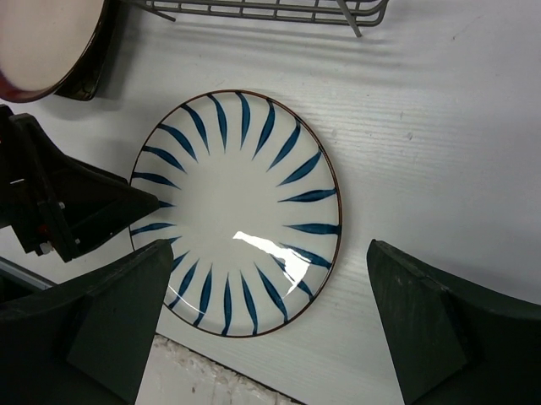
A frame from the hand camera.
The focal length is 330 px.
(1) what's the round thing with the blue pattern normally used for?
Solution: serving or eating food
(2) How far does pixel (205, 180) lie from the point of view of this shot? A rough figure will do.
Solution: 30 cm, roughly.
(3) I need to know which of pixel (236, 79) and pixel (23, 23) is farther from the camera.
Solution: The more distant is pixel (23, 23).
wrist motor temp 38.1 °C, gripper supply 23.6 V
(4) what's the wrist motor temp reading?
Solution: The wrist motor is at 38.1 °C.
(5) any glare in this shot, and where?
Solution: Yes, there's a bright reflection on the lower right of the patterned plate.
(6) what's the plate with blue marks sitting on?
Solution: a pale, whitish surface
